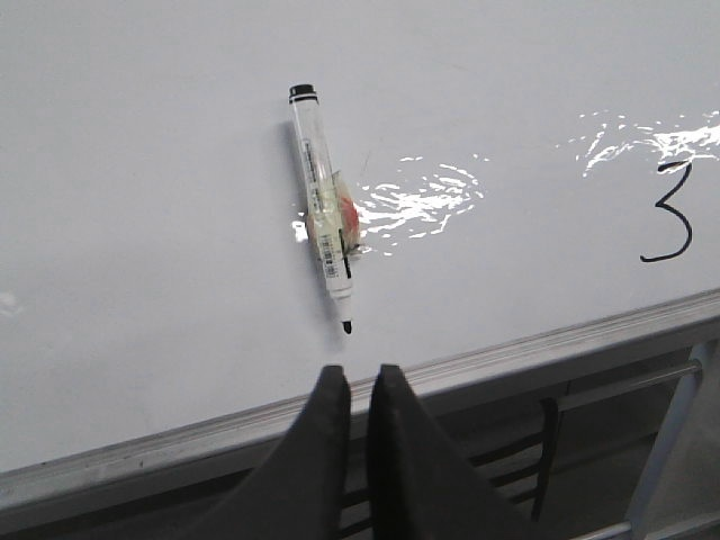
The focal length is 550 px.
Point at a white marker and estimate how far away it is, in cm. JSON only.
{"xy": [323, 205], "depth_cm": 28.9}
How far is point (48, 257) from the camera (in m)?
0.289
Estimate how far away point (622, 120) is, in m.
0.348
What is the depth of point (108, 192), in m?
0.293
